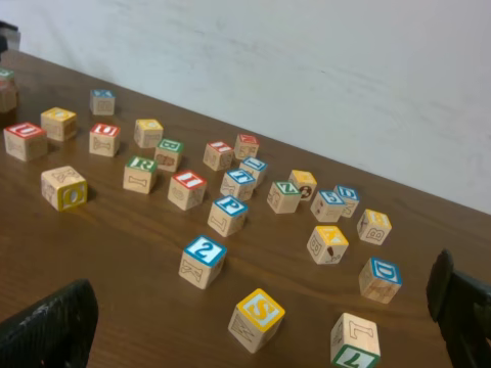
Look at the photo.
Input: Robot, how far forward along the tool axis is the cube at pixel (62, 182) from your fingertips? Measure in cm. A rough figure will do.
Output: 21
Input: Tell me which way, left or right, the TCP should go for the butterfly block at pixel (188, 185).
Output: left
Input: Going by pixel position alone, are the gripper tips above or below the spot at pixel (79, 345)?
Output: Above
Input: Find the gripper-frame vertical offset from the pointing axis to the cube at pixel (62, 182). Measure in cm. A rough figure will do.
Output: down: 6
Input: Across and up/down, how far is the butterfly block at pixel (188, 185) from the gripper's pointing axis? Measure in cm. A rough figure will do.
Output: left: 8; down: 8
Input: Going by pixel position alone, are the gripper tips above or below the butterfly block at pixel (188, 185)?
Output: Below
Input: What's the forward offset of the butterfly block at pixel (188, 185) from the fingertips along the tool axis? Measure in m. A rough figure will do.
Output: 0.26
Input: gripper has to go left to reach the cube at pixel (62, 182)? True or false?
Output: True
